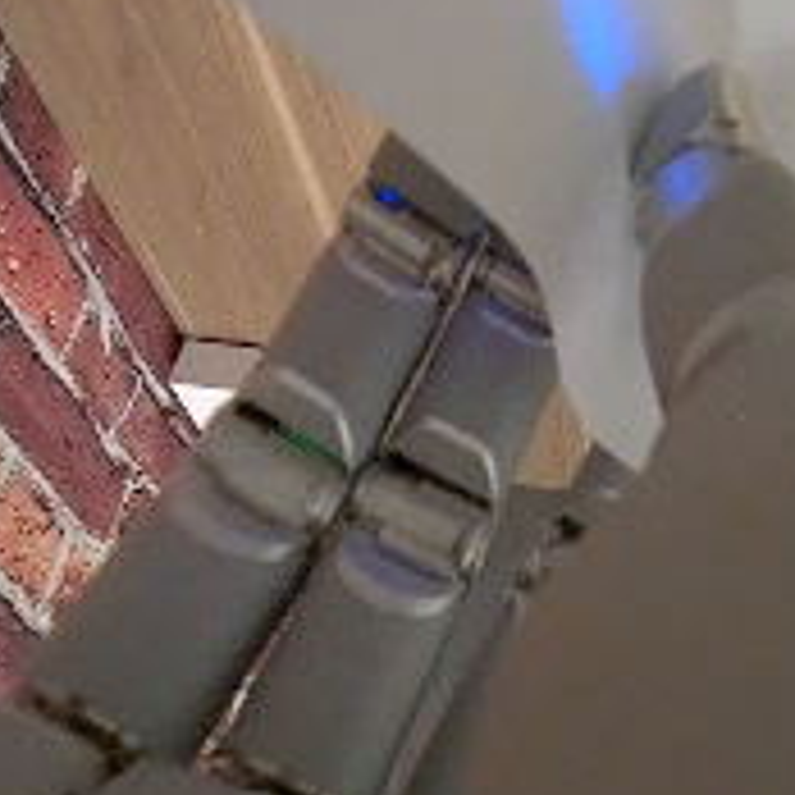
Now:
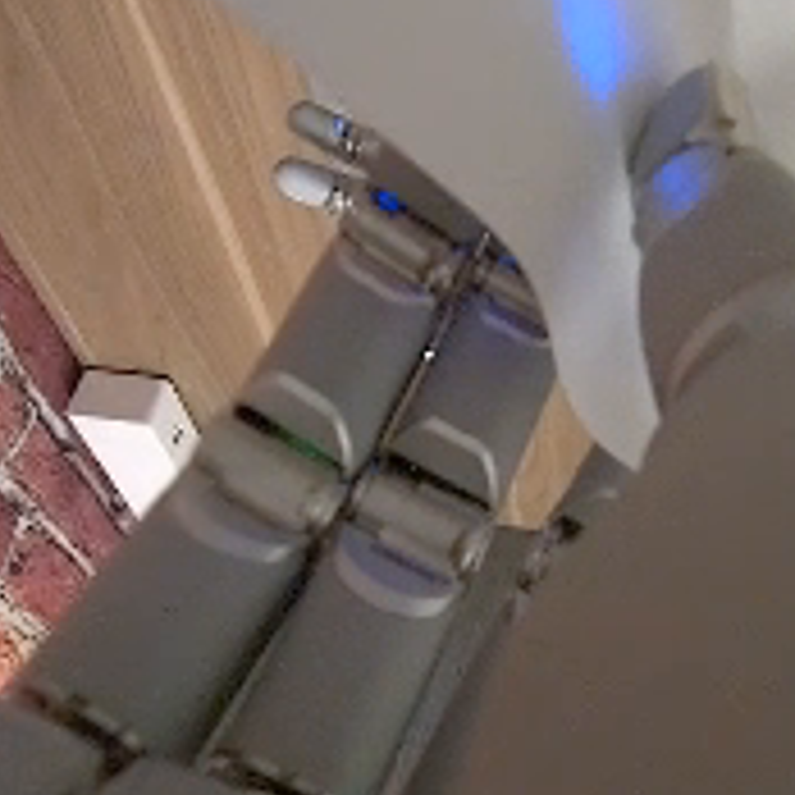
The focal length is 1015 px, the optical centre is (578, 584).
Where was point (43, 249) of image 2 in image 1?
[150, 228]
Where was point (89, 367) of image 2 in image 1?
[189, 338]
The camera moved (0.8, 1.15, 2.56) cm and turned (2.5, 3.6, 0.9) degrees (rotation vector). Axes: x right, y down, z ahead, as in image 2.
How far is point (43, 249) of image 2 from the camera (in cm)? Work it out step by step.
Same point in image 1: (150, 228)
Lens distortion: small, but non-square pixels can throw off triangulation
Depth by eye ≈ 70.5 cm
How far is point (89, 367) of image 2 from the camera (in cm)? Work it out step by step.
Same point in image 1: (189, 338)
Lens distortion: small, but non-square pixels can throw off triangulation
Depth by eye ≈ 80.4 cm
